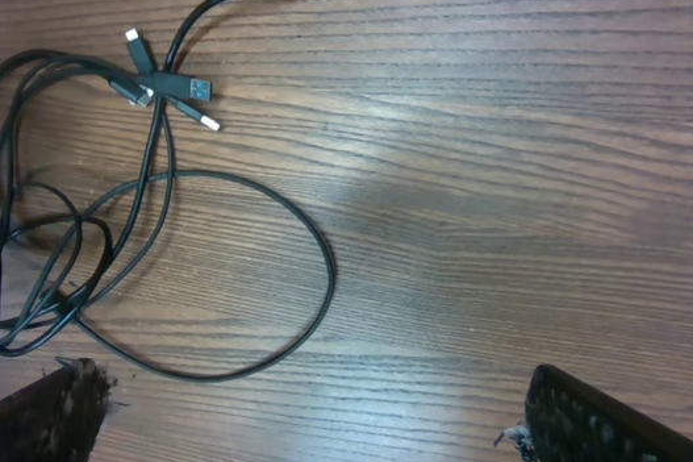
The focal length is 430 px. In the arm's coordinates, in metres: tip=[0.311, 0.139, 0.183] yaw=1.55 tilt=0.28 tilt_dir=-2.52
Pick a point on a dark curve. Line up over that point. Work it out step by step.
Dark curve: at (53, 309)
Going straight down, the gripper lands at: (373, 222)
Error right in the picture ≈ -0.249 m
Error up in the picture ≈ -0.079 m
Picture right, in the arm's axes = (cos(yaw), sin(yaw)) = (cos(1.55), sin(1.55)) = (0.021, 1.000)
Picture up, in the arm's axes = (-sin(yaw), cos(yaw)) = (-1.000, 0.021)
Move = error right × picture right + error up × picture up = -0.249 × (0.021, 1.000) + (-0.079) × (-1.000, 0.021) = (0.074, -0.251) m
Goal = tip + move = (0.311, 0.139) + (0.074, -0.251) = (0.385, -0.112) m
Length of the move = √(0.074² + (-0.251)²) = 0.262 m
Lined up before moving (within 0.02 m)? 0.262 ≥ 0.02, so no
